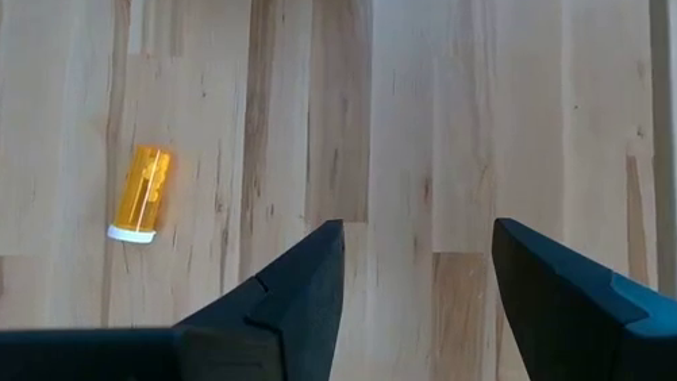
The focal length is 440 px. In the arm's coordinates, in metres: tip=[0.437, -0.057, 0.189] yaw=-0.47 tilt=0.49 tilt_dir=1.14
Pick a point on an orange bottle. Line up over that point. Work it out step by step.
Orange bottle: pixel (134, 226)
Spot straight below the gripper: (406, 225)
Error right in the picture ≈ -0.178 m
Error up in the picture ≈ -0.002 m
Picture right, in the arm's axes = (cos(yaw), sin(yaw)) = (cos(-0.47), sin(-0.47)) = (0.892, -0.453)
Picture up, in the arm's axes = (-sin(yaw), cos(yaw)) = (0.453, 0.892)
Move = error right × picture right + error up × picture up = -0.178 × (0.892, -0.453) + (-0.002) × (0.453, 0.892) = (-0.160, 0.079) m
New position = tip + move = (0.437, -0.057) + (-0.160, 0.079) = (0.277, 0.022) m
Length of the move = √((-0.160)² + 0.079²) = 0.178 m
Lined up before the move (within 0.02 m)? 0.178 ≥ 0.02, so no
